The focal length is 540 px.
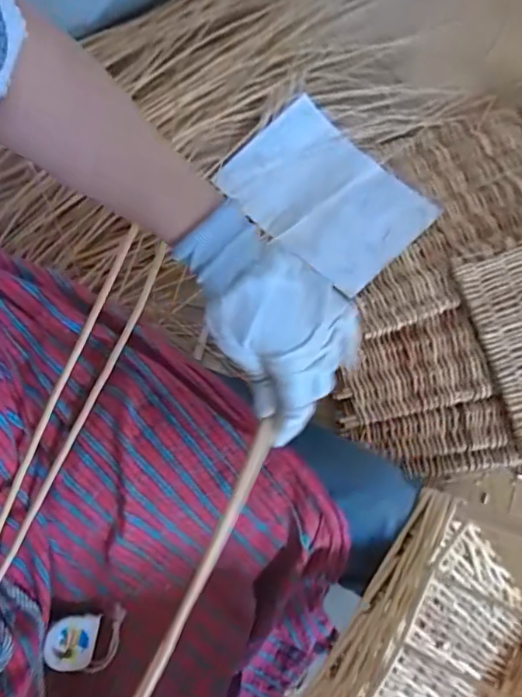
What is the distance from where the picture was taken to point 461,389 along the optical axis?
0.83 metres

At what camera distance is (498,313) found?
33.39 inches

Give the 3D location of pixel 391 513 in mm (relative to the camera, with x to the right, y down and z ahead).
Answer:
(113, 145, 461)

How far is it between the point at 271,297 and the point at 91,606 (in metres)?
0.35

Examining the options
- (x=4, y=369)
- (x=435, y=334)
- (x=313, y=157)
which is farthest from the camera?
(x=313, y=157)

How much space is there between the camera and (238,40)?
97.8 centimetres

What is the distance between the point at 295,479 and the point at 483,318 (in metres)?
0.53

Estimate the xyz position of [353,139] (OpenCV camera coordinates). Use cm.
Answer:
(15.3, -34.9, 97.6)

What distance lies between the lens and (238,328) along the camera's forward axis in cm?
38.0

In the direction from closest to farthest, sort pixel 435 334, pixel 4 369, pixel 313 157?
pixel 4 369 → pixel 435 334 → pixel 313 157

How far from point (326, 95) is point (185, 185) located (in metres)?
0.72

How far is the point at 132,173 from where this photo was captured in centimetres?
37.6

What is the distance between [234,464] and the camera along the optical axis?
45.2 centimetres

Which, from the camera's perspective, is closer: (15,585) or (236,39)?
(15,585)

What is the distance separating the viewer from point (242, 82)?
3.172 ft

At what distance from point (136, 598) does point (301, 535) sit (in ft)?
0.59

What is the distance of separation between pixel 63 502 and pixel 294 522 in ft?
0.67

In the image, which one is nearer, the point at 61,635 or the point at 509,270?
the point at 61,635

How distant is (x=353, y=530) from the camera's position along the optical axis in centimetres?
46.5

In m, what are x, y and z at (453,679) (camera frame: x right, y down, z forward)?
(0.214, 0.368, 0.573)

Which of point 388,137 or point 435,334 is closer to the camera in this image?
point 435,334

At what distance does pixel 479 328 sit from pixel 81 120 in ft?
2.19

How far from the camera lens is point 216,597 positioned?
1.608ft
